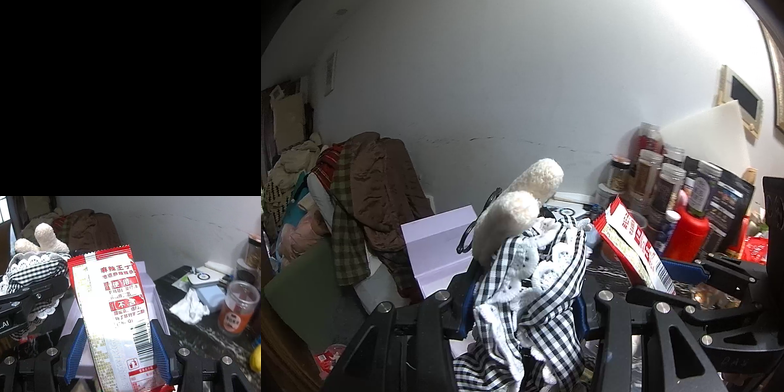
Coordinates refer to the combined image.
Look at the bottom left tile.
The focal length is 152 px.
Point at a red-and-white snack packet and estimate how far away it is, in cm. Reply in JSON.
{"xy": [119, 313], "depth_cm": 11.2}
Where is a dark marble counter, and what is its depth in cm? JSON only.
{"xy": [207, 335], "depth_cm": 29.6}
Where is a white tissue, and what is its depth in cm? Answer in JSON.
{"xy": [190, 308], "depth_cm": 37.4}
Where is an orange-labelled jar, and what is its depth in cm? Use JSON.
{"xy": [237, 308], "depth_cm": 24.0}
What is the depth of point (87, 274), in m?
0.12
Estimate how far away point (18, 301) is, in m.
0.10
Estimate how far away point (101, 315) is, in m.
0.11
